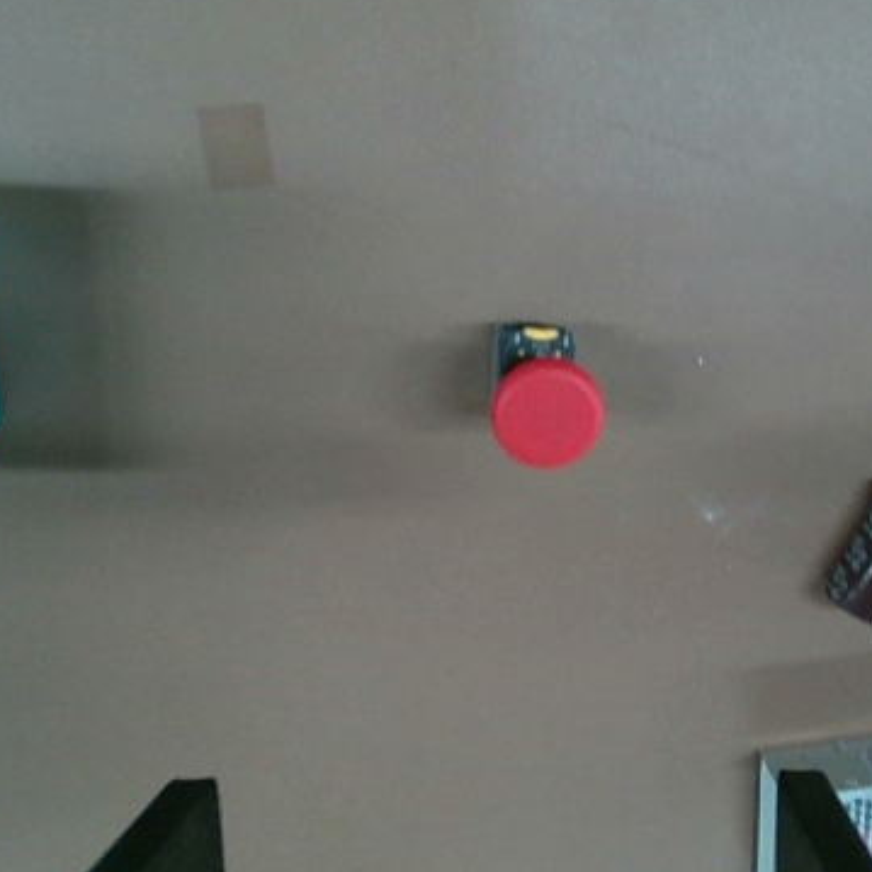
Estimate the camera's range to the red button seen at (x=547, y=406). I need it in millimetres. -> 315
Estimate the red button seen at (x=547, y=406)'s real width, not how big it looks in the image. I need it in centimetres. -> 3.7
